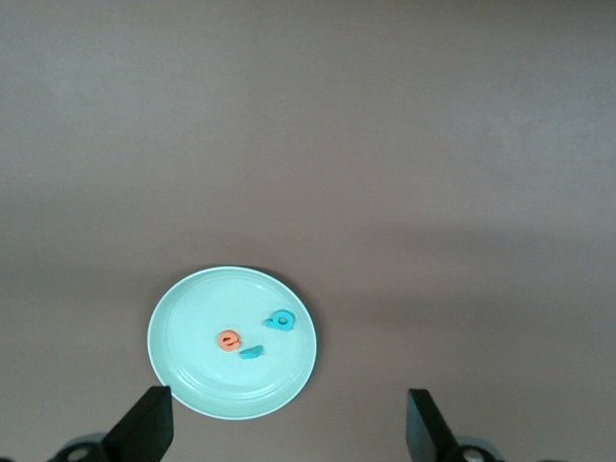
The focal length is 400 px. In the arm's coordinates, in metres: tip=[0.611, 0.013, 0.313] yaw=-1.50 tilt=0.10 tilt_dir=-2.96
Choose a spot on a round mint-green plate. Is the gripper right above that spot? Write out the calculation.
Round mint-green plate: at (224, 385)
Spot straight below the gripper: (304, 244)
Offset right in the picture: about -0.105 m
Offset up in the picture: about -0.180 m
Picture right, in the arm's axes = (cos(yaw), sin(yaw)) = (cos(-1.50), sin(-1.50)) = (0.071, -0.997)
Picture up, in the arm's axes = (-sin(yaw), cos(yaw)) = (0.997, 0.071)
Move = offset right * picture right + offset up * picture up = -0.105 * (0.071, -0.997) + (-0.180) * (0.997, 0.071) = (-0.187, 0.092) m
Goal = tip + move = (0.611, 0.013) + (-0.187, 0.092) = (0.424, 0.105) m
Length of the move = sqrt((-0.187)^2 + 0.092^2) = 0.208 m
Lined up (within 0.02 m)? 0.208 >= 0.02, so no
